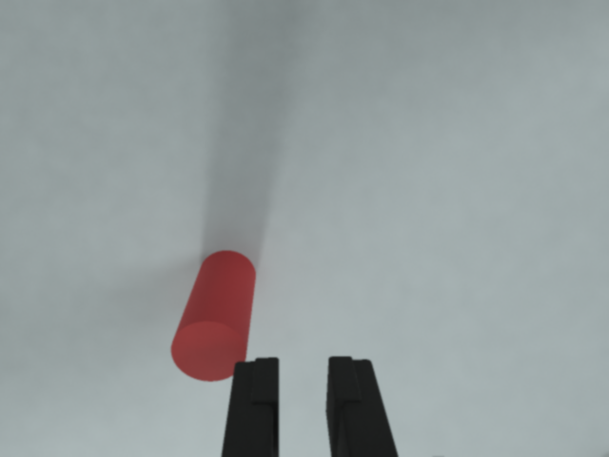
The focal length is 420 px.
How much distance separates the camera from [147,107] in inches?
7.29

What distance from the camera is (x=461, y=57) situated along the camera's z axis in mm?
183

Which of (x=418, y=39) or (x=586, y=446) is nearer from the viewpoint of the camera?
(x=418, y=39)

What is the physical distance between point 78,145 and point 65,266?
0.064 meters

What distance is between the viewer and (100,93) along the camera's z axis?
18.2 cm

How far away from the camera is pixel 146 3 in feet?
0.556

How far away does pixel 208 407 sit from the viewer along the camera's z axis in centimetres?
25.5

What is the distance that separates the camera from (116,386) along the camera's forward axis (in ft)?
0.805

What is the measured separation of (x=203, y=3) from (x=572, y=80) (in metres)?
0.163

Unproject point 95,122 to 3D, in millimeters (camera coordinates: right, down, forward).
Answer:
(-92, -47, 187)

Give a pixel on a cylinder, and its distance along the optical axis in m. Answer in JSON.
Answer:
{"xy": [216, 318], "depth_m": 0.161}

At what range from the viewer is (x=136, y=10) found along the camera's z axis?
170 mm

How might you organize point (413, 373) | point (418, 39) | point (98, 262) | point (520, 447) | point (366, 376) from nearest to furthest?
point (366, 376) < point (418, 39) < point (98, 262) < point (413, 373) < point (520, 447)

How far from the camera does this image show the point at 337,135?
0.635 feet

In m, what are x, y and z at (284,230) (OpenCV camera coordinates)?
(-0.010, 0.001, 0.211)

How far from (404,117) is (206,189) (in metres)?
0.098

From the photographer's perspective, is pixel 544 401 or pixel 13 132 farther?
pixel 544 401

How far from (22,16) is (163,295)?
0.449 feet
